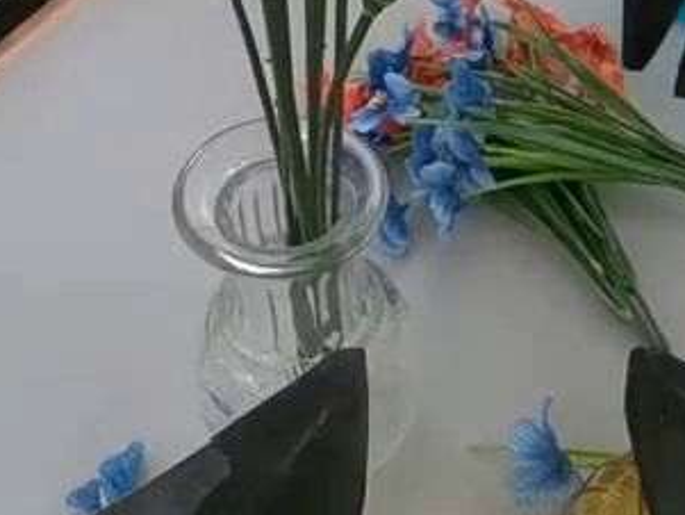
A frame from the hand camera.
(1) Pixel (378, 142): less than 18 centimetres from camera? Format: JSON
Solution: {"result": false}
